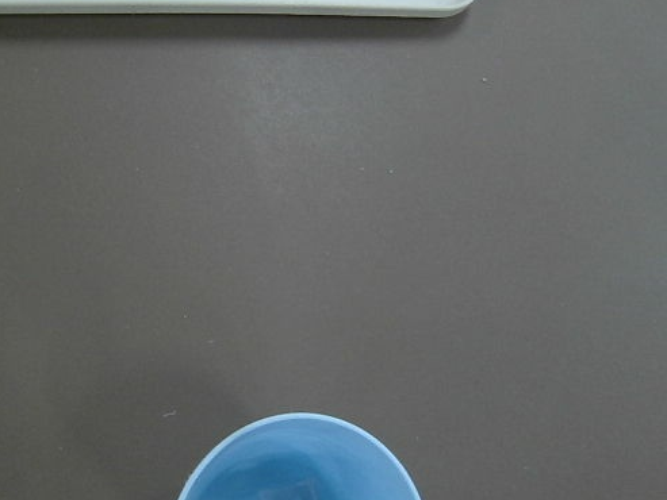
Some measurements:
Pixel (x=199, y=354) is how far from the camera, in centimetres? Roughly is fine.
27 centimetres
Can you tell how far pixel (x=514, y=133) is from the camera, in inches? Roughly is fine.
14 inches
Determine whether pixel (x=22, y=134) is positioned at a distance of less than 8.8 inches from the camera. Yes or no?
no
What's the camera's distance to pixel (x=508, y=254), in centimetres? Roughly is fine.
33 centimetres
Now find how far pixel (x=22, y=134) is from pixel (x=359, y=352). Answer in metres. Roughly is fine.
0.18 metres
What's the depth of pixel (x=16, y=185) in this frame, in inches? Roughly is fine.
11 inches
